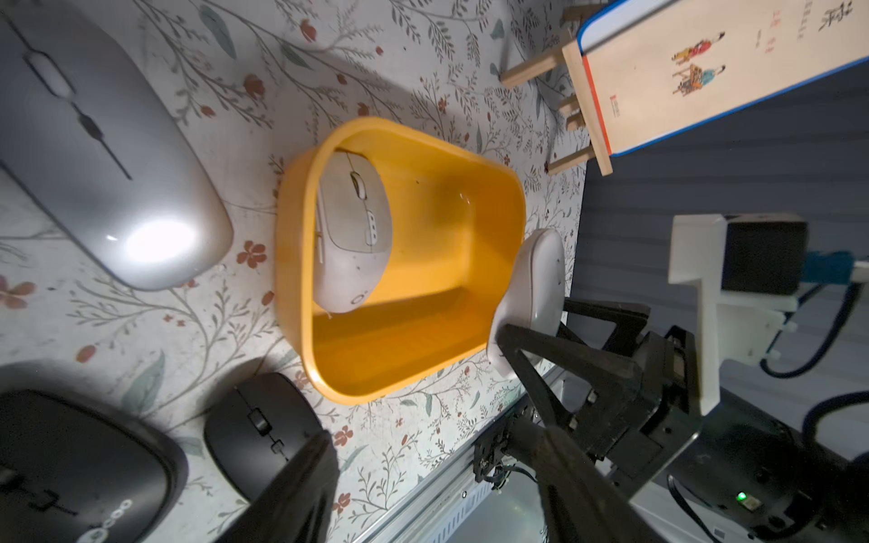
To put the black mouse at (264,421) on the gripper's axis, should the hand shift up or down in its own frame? Down
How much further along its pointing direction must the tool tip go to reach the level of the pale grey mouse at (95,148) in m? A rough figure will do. 0.07 metres
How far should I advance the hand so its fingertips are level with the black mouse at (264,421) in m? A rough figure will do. 0.07 metres
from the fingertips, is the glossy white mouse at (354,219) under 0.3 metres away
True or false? True
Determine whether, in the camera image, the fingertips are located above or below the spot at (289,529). Above
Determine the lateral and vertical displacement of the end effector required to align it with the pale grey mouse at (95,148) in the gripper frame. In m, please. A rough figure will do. Left: 0.13 metres, up: 0.07 metres
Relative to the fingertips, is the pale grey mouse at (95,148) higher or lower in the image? Higher
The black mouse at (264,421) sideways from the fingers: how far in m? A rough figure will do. Left: 0.11 metres
